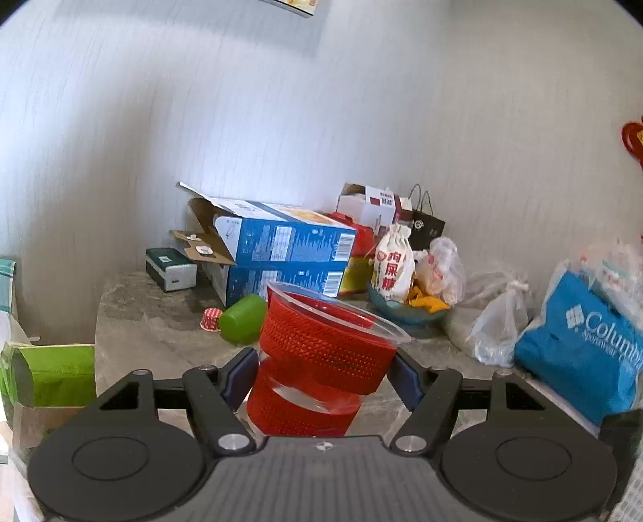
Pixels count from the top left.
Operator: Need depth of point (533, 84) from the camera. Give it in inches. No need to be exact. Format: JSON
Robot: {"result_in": 28}
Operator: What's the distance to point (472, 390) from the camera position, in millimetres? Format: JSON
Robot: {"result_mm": 91}
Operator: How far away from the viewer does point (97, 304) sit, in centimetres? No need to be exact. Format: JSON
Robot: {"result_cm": 64}
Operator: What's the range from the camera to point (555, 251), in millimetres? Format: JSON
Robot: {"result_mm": 758}
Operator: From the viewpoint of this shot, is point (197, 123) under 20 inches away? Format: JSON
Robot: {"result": false}
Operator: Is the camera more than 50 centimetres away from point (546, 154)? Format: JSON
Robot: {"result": true}
